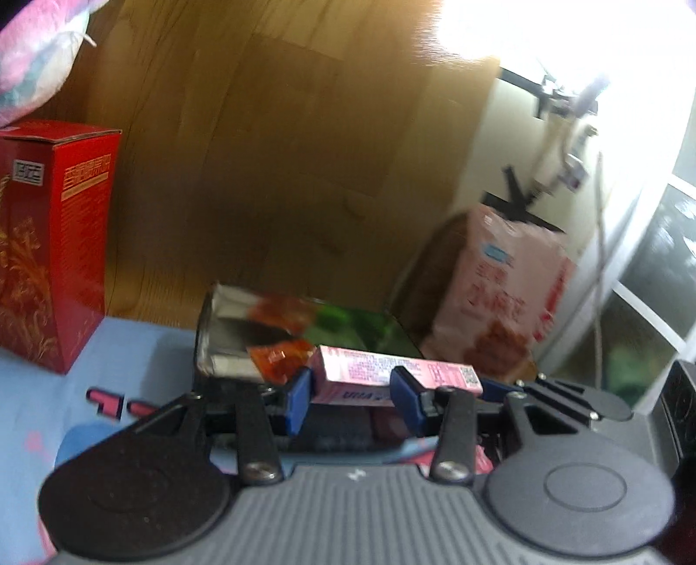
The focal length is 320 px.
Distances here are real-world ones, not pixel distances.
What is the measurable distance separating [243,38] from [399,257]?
306 mm

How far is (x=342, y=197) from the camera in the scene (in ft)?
1.06

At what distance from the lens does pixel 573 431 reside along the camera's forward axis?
0.07m

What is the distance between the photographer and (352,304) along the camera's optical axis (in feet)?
1.40

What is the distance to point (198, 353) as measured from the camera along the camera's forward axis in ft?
0.65

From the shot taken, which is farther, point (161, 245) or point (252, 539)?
point (161, 245)

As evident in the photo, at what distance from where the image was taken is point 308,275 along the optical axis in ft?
1.23

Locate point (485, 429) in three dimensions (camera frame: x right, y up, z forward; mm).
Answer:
(42, -43, 93)

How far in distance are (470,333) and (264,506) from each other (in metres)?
0.39

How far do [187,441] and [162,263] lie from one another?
302 mm

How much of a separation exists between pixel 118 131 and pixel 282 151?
0.16 m

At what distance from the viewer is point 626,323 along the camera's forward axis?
485mm

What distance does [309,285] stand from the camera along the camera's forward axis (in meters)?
0.39

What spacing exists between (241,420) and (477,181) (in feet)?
1.33

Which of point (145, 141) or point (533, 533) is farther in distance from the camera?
point (145, 141)

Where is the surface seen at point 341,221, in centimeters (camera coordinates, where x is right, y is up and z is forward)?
(-1.6, 8.3, 34.2)

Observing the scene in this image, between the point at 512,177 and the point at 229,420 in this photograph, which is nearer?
the point at 229,420

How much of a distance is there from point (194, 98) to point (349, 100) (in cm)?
14.5

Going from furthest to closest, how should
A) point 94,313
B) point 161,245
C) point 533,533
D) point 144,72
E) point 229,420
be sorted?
point 161,245
point 94,313
point 144,72
point 229,420
point 533,533

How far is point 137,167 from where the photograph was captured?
0.24 meters

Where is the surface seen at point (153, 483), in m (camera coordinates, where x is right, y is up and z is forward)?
(-0.040, -0.037, 0.047)

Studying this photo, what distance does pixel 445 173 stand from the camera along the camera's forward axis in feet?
1.09

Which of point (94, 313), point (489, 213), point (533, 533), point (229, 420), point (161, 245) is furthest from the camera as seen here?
point (489, 213)
